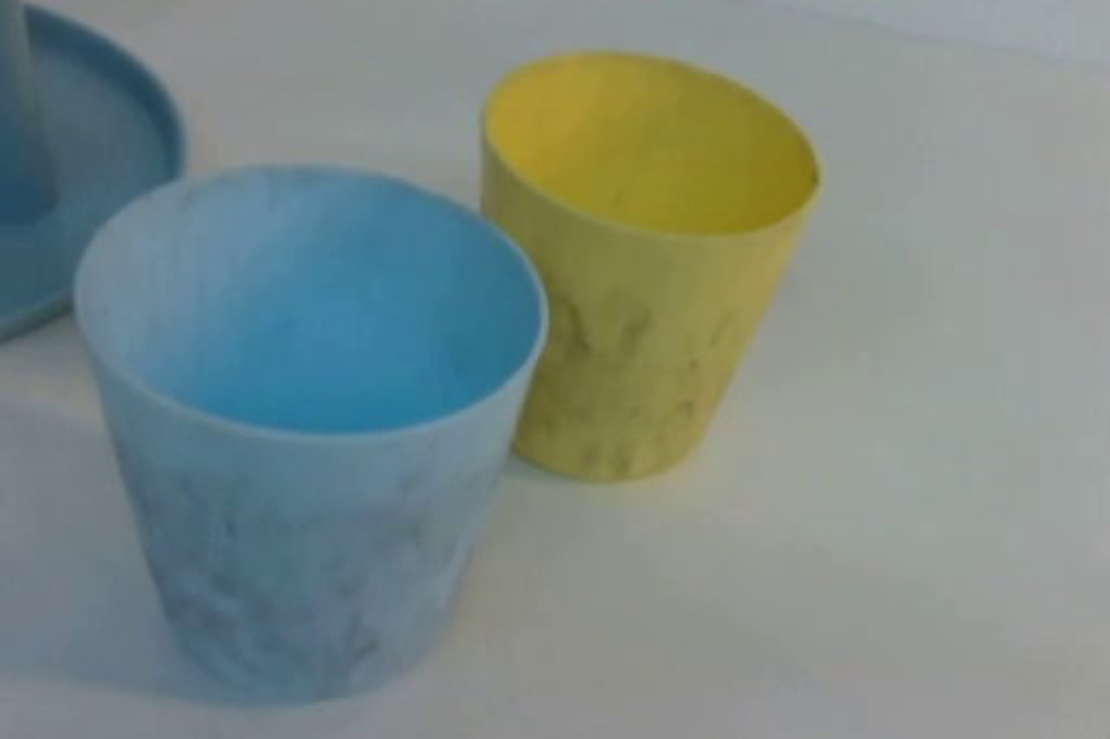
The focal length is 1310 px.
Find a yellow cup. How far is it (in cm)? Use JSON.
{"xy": [647, 256], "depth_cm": 26.7}
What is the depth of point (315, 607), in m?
0.243
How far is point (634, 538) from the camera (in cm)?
32.4
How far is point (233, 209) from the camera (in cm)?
24.9
